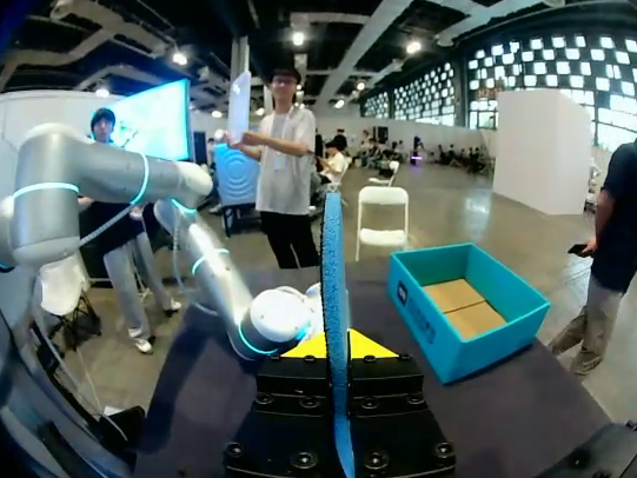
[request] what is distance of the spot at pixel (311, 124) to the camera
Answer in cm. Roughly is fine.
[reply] 134 centimeters.
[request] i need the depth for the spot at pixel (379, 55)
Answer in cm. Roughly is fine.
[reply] 580 centimeters.
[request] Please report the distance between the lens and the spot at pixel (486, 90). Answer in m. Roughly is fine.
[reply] 4.78 meters.
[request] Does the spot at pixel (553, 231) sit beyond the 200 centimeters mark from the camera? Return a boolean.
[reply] True
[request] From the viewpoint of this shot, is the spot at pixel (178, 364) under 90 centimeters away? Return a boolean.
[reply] True
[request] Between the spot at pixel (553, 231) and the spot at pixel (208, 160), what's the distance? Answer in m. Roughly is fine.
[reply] 6.89 meters.
